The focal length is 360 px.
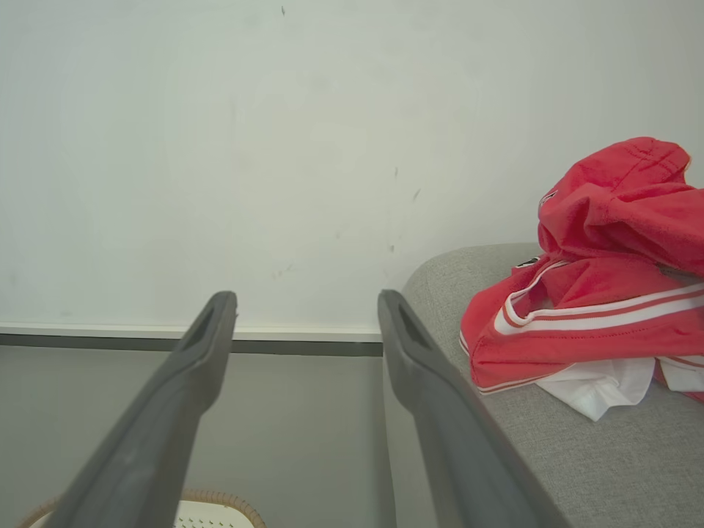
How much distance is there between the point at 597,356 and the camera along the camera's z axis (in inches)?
8.70

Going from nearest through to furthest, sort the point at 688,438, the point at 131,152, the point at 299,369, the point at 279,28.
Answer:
the point at 688,438 < the point at 279,28 < the point at 131,152 < the point at 299,369

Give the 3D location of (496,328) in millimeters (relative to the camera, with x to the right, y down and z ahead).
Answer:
(94, 43, 237)

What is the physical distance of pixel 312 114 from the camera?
1.628ft

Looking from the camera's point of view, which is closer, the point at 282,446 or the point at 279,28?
the point at 279,28

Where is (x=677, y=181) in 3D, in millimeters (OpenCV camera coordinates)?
(234, -59, 269)

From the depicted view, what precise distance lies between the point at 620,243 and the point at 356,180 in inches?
14.36

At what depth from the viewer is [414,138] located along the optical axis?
51.2 centimetres

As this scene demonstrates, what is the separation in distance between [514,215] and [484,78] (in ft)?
0.665

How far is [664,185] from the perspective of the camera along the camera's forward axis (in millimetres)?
259

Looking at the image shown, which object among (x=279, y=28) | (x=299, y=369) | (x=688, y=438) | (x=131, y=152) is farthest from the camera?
(x=299, y=369)

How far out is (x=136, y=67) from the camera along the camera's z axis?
0.464 metres

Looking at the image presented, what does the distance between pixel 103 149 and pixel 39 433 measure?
0.517 m

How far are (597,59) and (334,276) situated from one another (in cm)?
45.9

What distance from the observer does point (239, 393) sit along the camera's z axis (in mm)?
639

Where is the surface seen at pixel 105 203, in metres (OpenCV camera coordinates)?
(-0.412, -0.103, 0.558)

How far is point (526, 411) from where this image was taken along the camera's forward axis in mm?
244

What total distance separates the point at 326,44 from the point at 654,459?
507 mm

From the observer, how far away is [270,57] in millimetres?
462

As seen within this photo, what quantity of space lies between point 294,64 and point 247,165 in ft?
0.494

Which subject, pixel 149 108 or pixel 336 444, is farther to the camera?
pixel 336 444

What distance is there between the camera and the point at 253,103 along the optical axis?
48.8cm
